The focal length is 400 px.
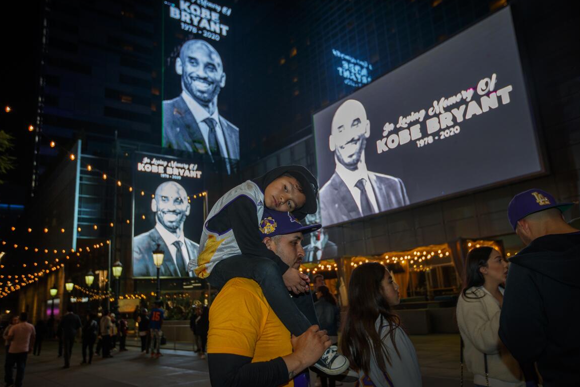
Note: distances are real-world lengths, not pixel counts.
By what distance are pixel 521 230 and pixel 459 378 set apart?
21.8 feet

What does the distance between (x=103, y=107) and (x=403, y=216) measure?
49.6 m

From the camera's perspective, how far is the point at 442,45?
62.8 ft

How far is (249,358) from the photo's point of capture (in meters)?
1.72

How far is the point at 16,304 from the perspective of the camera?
7252 cm

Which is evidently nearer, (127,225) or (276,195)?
(276,195)

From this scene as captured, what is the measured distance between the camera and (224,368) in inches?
65.7

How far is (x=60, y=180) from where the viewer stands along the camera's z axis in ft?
128

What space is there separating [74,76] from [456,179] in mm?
55842

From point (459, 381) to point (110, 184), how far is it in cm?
3495

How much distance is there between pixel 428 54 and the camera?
19664 mm

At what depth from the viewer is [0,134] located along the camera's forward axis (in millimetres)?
12904

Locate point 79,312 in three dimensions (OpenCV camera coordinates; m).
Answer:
(-20.71, 11.68, 39.51)

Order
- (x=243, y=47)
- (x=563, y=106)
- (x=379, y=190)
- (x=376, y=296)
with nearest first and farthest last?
(x=376, y=296) < (x=563, y=106) < (x=379, y=190) < (x=243, y=47)

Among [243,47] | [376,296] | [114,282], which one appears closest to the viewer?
[376,296]

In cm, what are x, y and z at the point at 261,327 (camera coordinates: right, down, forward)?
(-14, 63, 191)

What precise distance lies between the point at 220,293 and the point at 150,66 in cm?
6795

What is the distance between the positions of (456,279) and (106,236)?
93.0ft

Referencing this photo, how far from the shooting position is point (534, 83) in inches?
678

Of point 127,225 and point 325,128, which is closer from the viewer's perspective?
point 325,128

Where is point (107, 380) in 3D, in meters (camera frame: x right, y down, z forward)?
(-4.83, 4.94, 10.64)

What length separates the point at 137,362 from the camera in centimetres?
1438

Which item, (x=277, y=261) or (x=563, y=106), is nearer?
(x=277, y=261)
